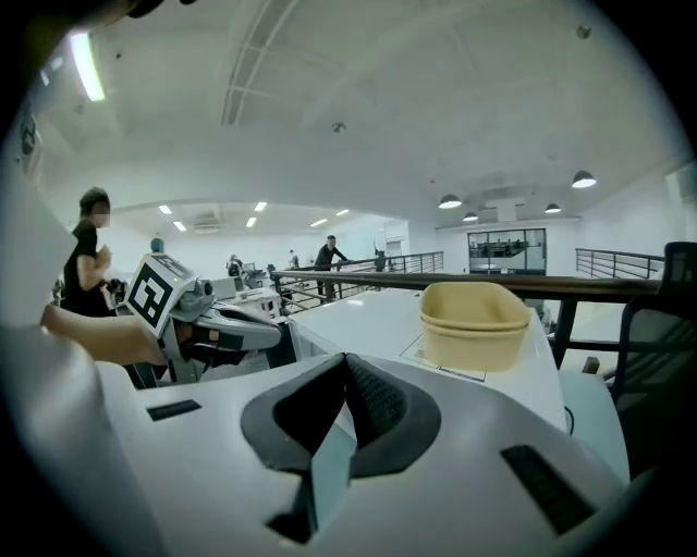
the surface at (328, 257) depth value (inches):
128.9
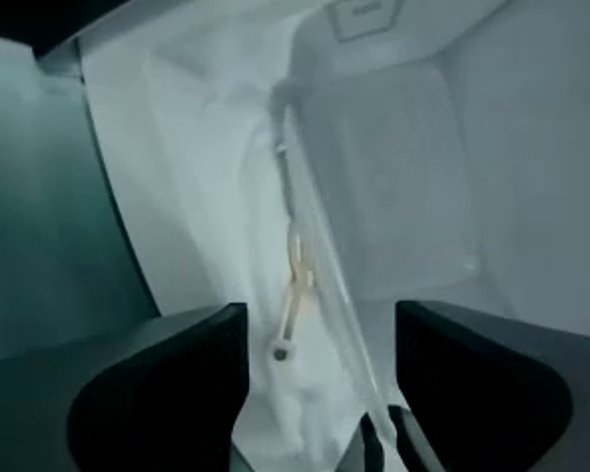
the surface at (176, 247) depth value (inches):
4.5
